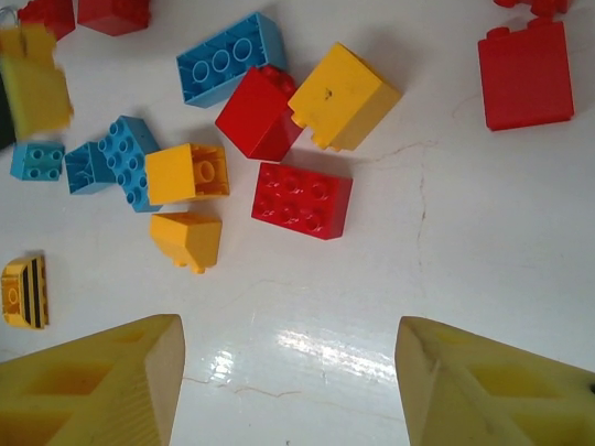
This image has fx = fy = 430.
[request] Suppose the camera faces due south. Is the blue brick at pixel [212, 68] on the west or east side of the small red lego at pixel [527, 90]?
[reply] east
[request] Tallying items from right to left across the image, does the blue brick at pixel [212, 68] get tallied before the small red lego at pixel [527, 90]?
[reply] no
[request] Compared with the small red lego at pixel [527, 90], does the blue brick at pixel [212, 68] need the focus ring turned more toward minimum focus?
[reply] no
